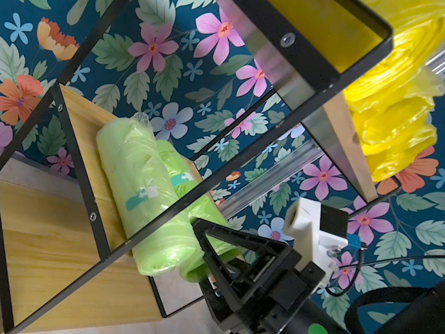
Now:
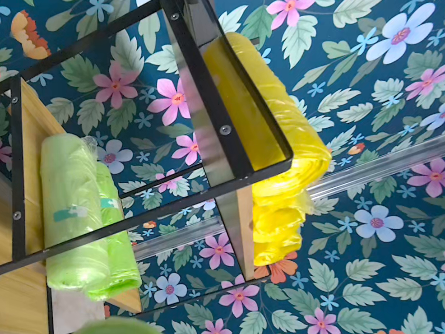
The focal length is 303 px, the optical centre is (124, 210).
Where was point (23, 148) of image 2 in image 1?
[80, 150]
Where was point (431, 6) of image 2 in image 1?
out of view
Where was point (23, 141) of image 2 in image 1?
[78, 143]
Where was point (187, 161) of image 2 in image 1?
[257, 93]
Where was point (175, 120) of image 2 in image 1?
[229, 54]
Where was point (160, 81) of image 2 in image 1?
[199, 20]
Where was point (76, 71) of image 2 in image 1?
[110, 52]
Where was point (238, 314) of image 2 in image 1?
[368, 241]
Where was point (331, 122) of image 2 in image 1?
out of view
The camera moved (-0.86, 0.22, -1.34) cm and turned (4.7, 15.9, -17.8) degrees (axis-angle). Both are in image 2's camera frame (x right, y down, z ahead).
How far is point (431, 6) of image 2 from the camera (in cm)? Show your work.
Match in image 1: out of view, so can't triangulate
Estimated depth ≈ 44.4 cm
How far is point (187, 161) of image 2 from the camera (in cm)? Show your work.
Match in image 1: (257, 93)
Lens distortion: small, but non-square pixels can throw off triangulation
Estimated depth ≈ 65.0 cm
